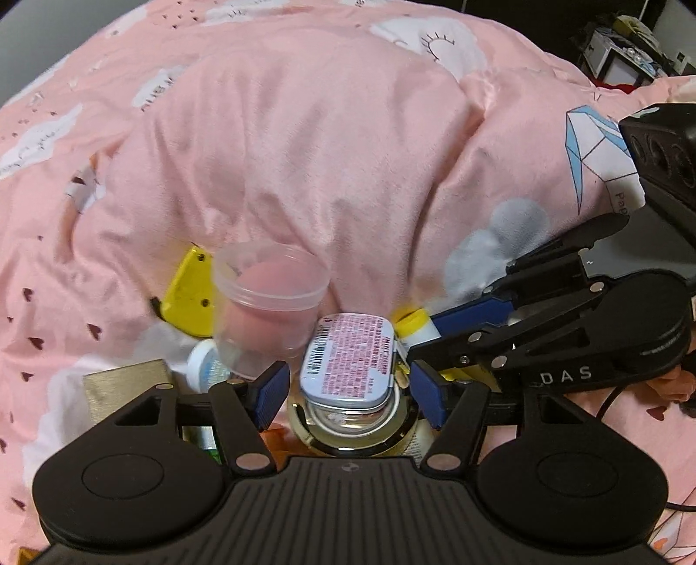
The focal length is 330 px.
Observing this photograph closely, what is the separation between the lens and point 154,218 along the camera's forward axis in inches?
7.06

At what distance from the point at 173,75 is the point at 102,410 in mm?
460

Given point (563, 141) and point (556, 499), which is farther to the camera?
point (563, 141)

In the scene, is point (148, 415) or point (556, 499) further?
point (148, 415)

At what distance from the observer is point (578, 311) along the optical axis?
10.7cm

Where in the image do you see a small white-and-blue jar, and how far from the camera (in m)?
(204, 370), 0.176 m

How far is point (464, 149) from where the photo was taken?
0.16 metres

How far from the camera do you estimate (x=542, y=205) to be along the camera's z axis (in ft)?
0.50

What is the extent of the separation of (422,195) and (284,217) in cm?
7.4

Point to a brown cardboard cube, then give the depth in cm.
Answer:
(126,386), 14.9 cm

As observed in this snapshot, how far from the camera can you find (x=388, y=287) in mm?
169

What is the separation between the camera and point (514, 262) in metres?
0.17

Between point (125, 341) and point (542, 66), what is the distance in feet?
1.78

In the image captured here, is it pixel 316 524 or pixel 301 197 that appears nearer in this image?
pixel 316 524

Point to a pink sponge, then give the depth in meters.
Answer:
[269, 300], 0.150 meters

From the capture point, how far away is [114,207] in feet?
0.57

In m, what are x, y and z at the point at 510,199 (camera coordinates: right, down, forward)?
(0.087, -0.049, 0.156)

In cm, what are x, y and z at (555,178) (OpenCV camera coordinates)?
(11.4, -6.2, 14.6)

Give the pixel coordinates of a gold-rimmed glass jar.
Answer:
(352,427)

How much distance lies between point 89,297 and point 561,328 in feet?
0.87

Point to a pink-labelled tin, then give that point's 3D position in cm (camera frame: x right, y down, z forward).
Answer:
[349, 358], at (0.0, 3.5, 16.2)

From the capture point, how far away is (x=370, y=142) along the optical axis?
0.525 ft
